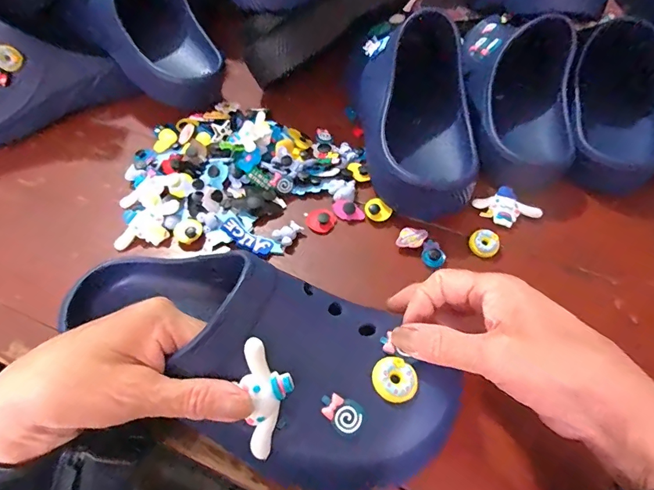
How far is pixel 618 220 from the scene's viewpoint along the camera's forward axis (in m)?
0.36

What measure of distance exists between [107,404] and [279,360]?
0.276ft

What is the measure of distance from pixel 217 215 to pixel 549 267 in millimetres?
285

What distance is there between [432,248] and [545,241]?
99 millimetres

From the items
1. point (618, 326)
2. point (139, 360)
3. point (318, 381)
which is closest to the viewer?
point (139, 360)

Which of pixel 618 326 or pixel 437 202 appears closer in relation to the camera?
pixel 618 326

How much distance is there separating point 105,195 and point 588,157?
459mm

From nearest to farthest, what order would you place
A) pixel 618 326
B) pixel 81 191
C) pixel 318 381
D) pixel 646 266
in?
pixel 318 381, pixel 618 326, pixel 646 266, pixel 81 191

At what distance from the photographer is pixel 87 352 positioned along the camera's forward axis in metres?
0.20

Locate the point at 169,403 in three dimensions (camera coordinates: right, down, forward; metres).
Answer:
(-0.078, 0.079, 0.200)

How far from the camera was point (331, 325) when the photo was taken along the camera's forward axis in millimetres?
236

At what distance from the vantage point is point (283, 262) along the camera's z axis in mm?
345

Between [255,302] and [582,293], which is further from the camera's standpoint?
[582,293]

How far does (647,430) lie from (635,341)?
131mm

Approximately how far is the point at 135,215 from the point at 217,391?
20.9 centimetres

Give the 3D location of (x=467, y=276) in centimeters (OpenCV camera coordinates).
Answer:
(8.2, 1.8, 23.6)

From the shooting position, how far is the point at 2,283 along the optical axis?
33.6 cm

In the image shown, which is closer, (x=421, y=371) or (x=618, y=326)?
(x=421, y=371)

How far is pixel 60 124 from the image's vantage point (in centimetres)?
44.6

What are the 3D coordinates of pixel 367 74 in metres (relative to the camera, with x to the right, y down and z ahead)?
(0.041, -0.177, 0.412)

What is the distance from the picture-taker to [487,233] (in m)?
0.34

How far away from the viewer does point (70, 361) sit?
0.20 meters

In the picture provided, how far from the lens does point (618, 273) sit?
32.3cm
